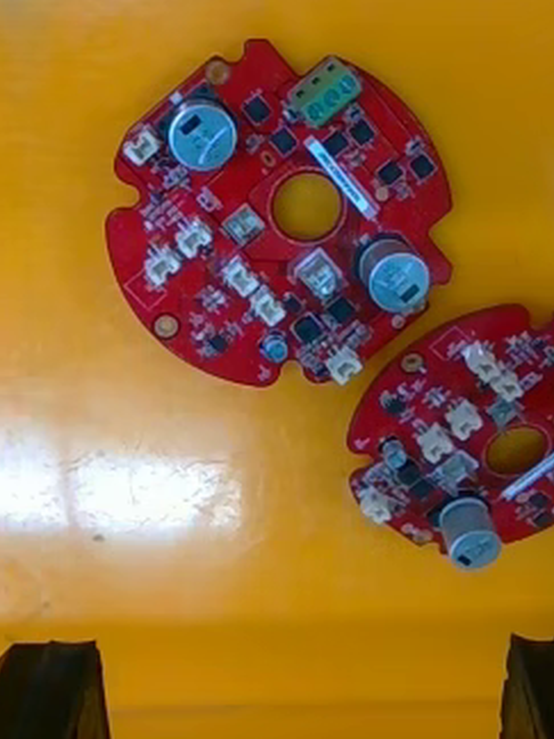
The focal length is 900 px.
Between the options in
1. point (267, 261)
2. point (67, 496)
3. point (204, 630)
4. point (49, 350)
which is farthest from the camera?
point (204, 630)

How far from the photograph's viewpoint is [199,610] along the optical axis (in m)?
0.311

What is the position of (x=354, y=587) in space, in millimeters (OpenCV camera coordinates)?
(26, 70, 306)

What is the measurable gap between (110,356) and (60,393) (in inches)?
0.78

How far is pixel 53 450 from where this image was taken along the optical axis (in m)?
0.280

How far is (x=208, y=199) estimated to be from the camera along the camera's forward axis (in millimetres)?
232

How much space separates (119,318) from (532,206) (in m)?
0.120

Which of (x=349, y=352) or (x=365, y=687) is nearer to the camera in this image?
(x=349, y=352)

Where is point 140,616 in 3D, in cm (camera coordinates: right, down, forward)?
(-4.5, 8.1, 31.2)

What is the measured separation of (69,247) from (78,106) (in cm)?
4.0

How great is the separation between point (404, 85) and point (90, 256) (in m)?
0.098

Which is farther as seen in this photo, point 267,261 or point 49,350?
point 49,350

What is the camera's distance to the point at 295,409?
273 mm

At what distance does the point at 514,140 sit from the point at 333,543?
0.462ft

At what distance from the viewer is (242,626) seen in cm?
31.4

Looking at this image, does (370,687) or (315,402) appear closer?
(315,402)

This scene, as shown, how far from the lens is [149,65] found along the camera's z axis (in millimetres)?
222

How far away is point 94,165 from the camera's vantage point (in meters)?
0.235

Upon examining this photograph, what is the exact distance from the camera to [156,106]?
0.736 ft

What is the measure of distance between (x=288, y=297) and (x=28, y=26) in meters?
0.097

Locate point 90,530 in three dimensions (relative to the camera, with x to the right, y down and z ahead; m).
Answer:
(-0.059, 0.050, 0.295)

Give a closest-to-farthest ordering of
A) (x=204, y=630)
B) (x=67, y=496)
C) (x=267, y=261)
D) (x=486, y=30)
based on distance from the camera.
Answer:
(x=486, y=30), (x=267, y=261), (x=67, y=496), (x=204, y=630)

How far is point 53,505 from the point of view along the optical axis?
29.1 centimetres
